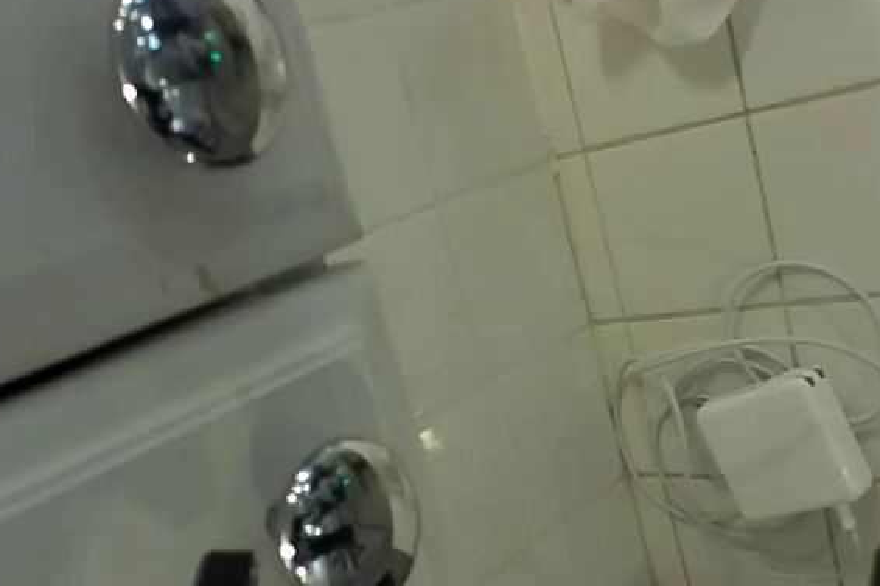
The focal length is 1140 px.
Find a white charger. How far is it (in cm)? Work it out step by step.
Pixel: (779, 439)
Edge pixels: (728, 487), (853, 431)
Size in pixels = sqrt((853 - 728)^2 + (487 - 431)^2) = 137 px
True size: about 8.0 cm
Distance = focal length * true size / size in pixels = 1140 * 8.0 / 137 = 66.6 cm
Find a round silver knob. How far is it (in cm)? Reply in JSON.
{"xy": [199, 58], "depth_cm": 17.1}
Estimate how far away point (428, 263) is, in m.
0.659
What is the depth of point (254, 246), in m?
0.200
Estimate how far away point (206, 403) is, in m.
0.192
